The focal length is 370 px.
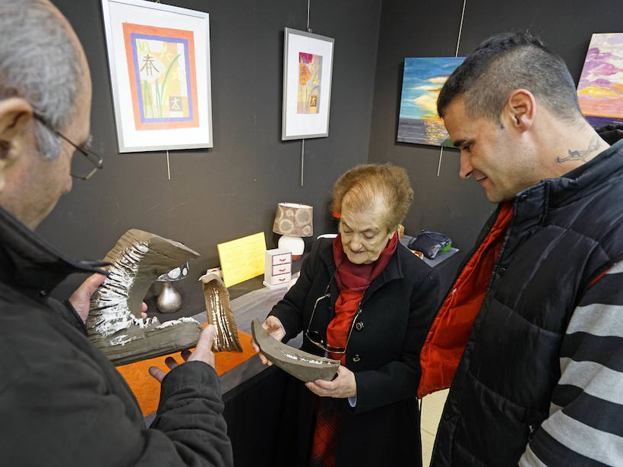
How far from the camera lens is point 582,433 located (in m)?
0.69

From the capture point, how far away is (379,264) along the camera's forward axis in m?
1.30

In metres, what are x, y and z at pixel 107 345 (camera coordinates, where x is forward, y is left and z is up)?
(1.11, 0.62, -0.34)

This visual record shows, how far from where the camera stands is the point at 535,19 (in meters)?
2.72

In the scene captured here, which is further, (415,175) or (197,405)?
(415,175)

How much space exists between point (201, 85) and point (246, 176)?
638mm

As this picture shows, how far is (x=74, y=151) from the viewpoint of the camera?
0.59 meters

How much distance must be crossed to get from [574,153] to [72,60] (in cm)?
101

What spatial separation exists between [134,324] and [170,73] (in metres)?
1.23

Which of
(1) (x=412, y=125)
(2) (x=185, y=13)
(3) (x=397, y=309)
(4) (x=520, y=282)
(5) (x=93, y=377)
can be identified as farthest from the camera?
(1) (x=412, y=125)

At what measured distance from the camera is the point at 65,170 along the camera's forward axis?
56 centimetres

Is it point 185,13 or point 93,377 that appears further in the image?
point 185,13

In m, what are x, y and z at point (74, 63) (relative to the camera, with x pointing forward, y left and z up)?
(0.52, 0.34, 0.25)

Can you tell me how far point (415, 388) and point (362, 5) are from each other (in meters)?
2.98

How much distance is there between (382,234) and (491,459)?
691mm

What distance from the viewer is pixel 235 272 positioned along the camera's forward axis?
221cm

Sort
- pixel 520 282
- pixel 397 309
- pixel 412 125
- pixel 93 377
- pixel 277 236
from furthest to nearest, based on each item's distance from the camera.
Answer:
pixel 412 125 → pixel 277 236 → pixel 397 309 → pixel 520 282 → pixel 93 377

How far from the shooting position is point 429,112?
3.18m

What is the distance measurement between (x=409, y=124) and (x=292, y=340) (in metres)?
2.39

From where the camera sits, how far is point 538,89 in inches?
34.3

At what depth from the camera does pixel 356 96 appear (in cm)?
328

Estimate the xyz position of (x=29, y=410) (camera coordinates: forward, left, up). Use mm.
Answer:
(424, 332, -208)

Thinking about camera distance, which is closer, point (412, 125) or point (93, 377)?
point (93, 377)
